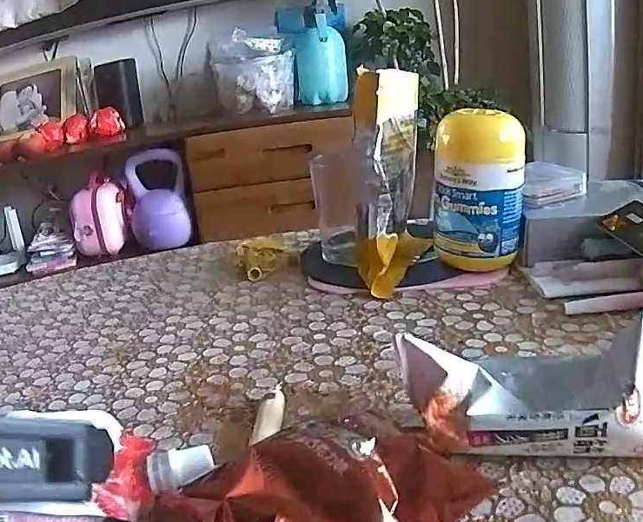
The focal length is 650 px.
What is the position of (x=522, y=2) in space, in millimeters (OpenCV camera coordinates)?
(503, -703, 1562)

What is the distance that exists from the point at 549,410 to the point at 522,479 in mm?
31

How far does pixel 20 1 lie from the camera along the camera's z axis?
1.637 metres

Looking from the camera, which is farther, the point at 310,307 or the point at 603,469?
the point at 310,307

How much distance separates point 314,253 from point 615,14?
48.16 inches

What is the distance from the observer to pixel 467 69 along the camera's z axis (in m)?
1.635

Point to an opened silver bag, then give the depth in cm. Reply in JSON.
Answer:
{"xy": [550, 393], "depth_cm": 23.5}

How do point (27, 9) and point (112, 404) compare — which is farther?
point (27, 9)

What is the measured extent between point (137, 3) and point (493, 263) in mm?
1562

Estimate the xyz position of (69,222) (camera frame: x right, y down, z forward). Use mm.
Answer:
(-697, -127, 1715)

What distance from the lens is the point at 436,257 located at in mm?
466

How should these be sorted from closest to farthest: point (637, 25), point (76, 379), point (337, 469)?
1. point (337, 469)
2. point (76, 379)
3. point (637, 25)

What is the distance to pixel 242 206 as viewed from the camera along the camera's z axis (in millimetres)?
1580

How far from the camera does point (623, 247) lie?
0.414 metres

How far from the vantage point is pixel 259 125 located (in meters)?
1.520

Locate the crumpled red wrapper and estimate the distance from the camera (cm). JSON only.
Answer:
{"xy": [325, 515], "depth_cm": 18.9}

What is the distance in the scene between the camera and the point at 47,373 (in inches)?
14.86

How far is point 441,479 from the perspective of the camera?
197mm

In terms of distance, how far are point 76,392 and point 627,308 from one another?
330mm
